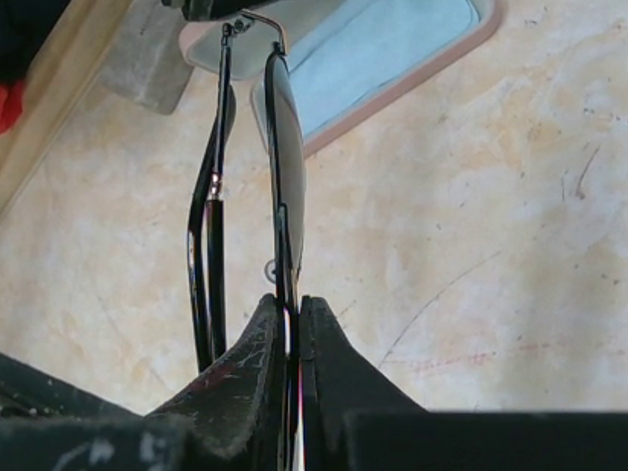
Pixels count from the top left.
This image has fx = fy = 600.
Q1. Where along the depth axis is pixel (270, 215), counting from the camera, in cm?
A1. 39.1 cm

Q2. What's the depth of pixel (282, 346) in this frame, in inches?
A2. 4.3 in

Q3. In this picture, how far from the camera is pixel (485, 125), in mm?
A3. 319 mm

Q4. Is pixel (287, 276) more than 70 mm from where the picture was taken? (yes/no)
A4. yes

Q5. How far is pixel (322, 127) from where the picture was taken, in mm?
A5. 376 mm

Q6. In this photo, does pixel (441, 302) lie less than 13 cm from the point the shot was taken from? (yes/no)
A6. no

